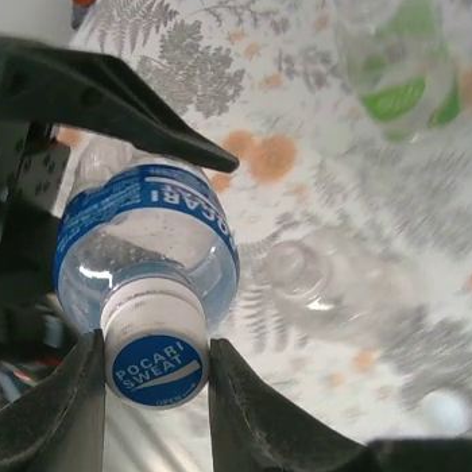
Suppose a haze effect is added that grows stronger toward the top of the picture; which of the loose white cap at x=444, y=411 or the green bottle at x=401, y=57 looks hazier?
the green bottle
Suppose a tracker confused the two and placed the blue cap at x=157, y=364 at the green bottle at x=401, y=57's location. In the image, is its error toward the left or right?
right
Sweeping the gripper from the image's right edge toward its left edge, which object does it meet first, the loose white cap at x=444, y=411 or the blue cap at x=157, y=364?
the loose white cap
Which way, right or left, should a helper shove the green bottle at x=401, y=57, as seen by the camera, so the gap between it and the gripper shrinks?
left
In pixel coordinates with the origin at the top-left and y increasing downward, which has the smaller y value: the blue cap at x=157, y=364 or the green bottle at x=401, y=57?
the green bottle
